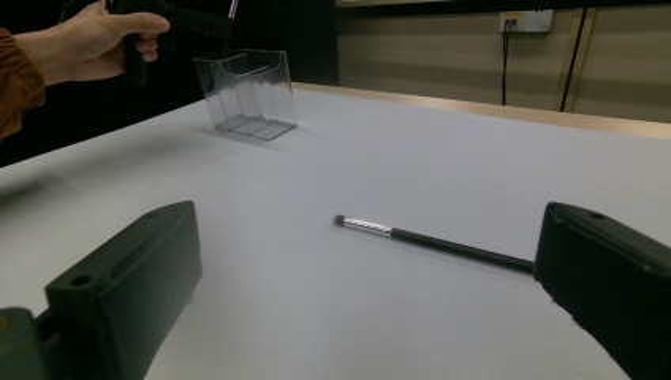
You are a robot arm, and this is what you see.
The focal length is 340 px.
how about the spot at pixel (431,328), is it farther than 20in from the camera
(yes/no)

No.

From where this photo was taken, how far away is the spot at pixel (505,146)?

Close to 36.0cm.

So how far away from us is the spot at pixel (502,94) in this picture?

Roughly 140.8cm from the viewpoint.

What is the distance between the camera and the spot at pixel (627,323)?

I'd estimate 6.8cm.

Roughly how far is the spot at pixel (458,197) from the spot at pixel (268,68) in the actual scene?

It comes to 27.2cm.

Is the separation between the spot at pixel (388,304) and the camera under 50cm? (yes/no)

Yes.

